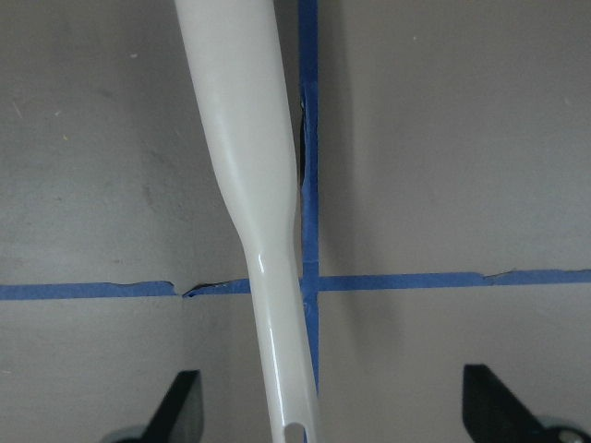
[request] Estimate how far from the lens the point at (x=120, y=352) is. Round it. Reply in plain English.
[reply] The estimated depth of the point at (x=120, y=352) from the camera is 27 cm.
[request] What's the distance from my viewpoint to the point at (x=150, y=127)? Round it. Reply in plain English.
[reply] The point at (x=150, y=127) has a depth from the camera of 23 cm.
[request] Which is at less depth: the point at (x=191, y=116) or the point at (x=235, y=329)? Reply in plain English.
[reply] In the depth comparison of the point at (x=191, y=116) and the point at (x=235, y=329), the closer one is the point at (x=191, y=116).
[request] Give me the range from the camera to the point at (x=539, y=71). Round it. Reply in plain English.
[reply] From the viewpoint of this photo, the point at (x=539, y=71) is 23 cm away.
